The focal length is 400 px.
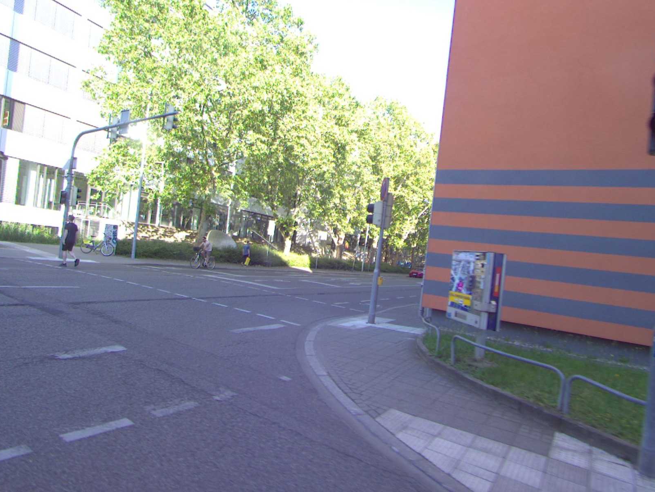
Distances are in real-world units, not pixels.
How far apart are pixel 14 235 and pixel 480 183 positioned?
2414 cm

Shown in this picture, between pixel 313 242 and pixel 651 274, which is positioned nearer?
pixel 651 274

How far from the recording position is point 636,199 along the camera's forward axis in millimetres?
6983

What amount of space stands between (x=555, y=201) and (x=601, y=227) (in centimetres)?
85

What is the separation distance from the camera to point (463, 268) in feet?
19.8

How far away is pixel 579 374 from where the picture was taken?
18.3ft

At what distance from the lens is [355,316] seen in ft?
37.6

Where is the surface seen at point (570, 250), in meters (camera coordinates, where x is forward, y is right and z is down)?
(7.39, 4.37, 0.08)

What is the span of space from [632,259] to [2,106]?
3477cm

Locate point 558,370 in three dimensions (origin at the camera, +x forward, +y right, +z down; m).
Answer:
(5.72, 3.25, 1.69)

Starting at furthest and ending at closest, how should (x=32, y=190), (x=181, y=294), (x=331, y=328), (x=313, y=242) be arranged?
(x=313, y=242) → (x=32, y=190) → (x=181, y=294) → (x=331, y=328)

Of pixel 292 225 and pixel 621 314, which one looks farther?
pixel 292 225

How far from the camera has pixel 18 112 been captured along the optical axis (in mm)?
27632

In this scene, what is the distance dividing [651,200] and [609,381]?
322cm

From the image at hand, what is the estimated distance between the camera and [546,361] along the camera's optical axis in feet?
20.1

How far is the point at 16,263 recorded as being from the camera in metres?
14.1

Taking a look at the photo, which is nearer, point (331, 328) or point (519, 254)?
point (519, 254)

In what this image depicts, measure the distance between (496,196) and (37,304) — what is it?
890 cm

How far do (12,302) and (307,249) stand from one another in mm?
45724

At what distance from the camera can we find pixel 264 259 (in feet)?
103

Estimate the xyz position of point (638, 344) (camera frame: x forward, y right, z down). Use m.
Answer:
(6.82, 5.19, 1.59)

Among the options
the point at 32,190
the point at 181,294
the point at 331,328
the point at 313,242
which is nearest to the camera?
the point at 331,328

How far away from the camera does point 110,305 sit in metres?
8.14
